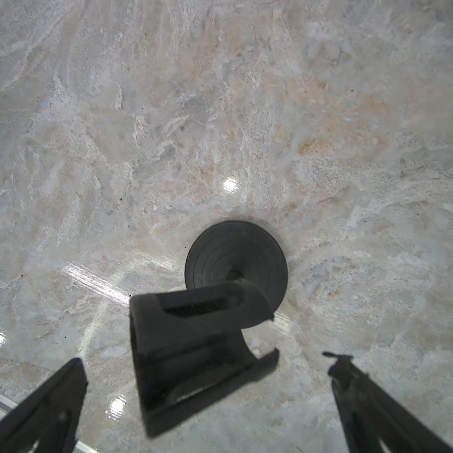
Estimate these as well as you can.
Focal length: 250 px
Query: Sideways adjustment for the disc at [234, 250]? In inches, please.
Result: right by 0.9
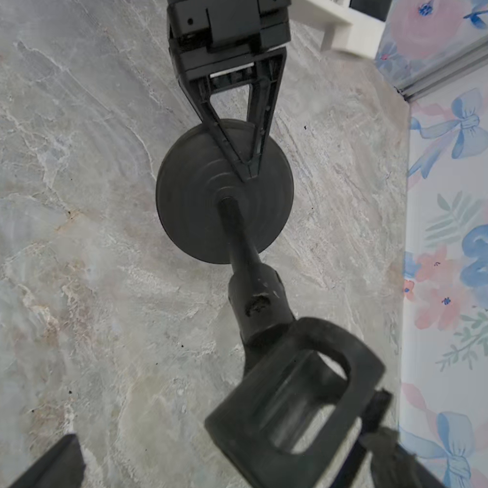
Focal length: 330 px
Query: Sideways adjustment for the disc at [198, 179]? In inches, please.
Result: left by 1.1
